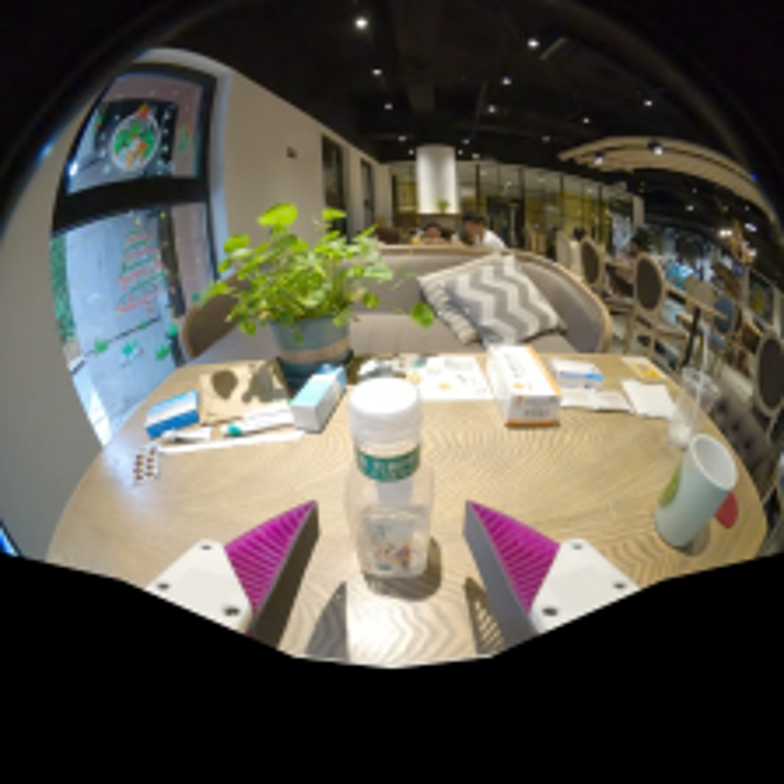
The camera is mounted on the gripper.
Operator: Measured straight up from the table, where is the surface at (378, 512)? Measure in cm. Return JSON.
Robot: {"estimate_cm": 9.2}
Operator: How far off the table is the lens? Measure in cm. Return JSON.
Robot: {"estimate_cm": 24.9}
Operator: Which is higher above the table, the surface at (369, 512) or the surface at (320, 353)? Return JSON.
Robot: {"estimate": "surface at (369, 512)"}
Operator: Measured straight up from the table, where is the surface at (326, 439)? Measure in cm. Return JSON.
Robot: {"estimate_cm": 0.0}
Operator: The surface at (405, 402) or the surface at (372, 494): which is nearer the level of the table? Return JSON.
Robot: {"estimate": "surface at (372, 494)"}
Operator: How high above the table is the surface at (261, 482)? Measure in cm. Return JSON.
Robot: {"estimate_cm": 0.0}
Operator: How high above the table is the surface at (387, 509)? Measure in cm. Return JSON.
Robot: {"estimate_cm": 9.5}
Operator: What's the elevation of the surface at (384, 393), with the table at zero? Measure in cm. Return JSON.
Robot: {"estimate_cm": 16.1}
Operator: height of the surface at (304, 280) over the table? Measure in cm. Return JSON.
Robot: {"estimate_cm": 17.4}
